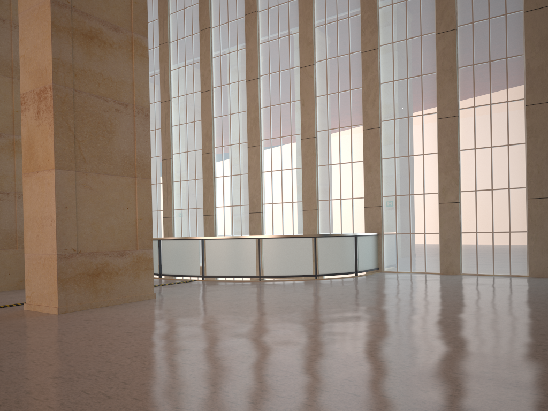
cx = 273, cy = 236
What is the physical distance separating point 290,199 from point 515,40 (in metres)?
11.6

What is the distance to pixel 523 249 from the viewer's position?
59.3 feet

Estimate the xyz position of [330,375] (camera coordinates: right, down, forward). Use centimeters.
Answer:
(74, 180, 612)

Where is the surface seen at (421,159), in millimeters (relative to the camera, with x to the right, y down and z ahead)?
(6278, -3293, 20165)

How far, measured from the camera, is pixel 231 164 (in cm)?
2599

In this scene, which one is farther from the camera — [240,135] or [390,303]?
[240,135]

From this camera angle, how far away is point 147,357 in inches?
285

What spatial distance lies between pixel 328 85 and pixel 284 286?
1101 cm

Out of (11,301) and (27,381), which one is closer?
(27,381)

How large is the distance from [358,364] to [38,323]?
7316 millimetres

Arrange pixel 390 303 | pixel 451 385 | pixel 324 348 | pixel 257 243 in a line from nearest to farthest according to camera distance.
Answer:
pixel 451 385
pixel 324 348
pixel 390 303
pixel 257 243

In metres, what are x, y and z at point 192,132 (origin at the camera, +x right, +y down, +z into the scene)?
(-4.76, -6.07, 27.61)

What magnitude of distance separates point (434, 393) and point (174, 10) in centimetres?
2854

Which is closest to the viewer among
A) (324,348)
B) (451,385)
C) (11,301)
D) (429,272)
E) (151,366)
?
(451,385)

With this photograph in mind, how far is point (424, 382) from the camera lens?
5760 millimetres

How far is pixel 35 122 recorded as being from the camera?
39.0 ft

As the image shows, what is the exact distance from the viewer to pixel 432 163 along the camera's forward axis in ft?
65.4

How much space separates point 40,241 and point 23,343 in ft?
13.6

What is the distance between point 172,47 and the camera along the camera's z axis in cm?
2841

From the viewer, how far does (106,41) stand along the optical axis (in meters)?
12.8

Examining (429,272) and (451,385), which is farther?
(429,272)

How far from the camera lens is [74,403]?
209 inches

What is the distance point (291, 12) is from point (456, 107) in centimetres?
991
